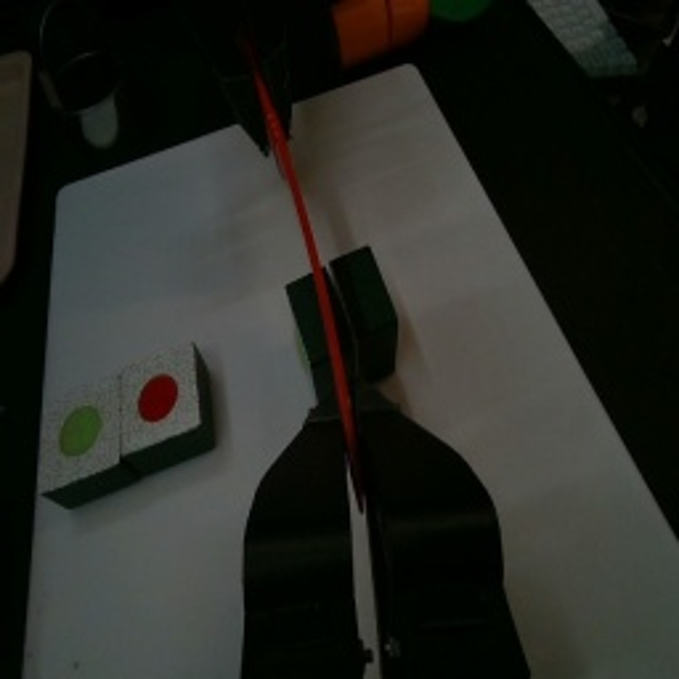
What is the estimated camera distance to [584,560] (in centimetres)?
16.5
